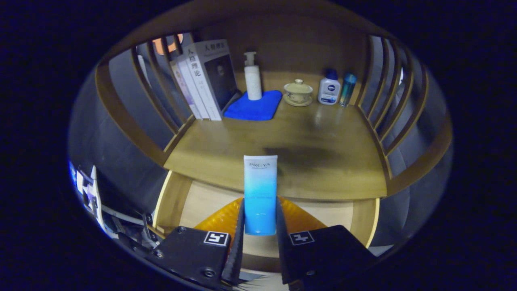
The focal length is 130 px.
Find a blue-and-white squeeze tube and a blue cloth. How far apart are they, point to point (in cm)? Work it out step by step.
Blue-and-white squeeze tube: pixel (266, 176), depth ≈ 12.9 cm
Blue cloth: pixel (246, 109), depth ≈ 33.5 cm
Difference across the image ≈ 15.6 cm
Depth difference = 33.5 - 12.9 = 20.6 cm
Straight-line distance = √(difference across the image² + depth difference²) = √(15.6² + 20.6²) = 25.8 cm
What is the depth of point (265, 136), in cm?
29.1
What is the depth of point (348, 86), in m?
0.29
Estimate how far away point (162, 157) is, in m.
0.25
